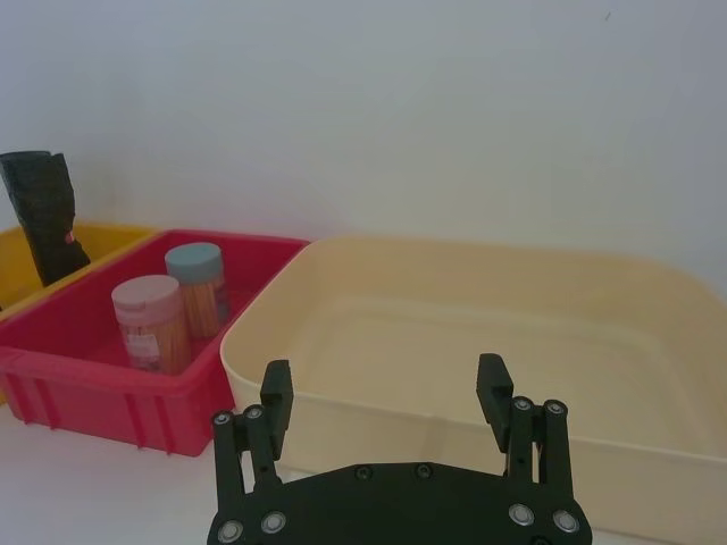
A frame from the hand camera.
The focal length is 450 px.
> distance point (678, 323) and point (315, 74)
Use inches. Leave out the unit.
15.9
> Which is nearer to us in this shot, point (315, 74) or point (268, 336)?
point (268, 336)
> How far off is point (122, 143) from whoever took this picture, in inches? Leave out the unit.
19.9
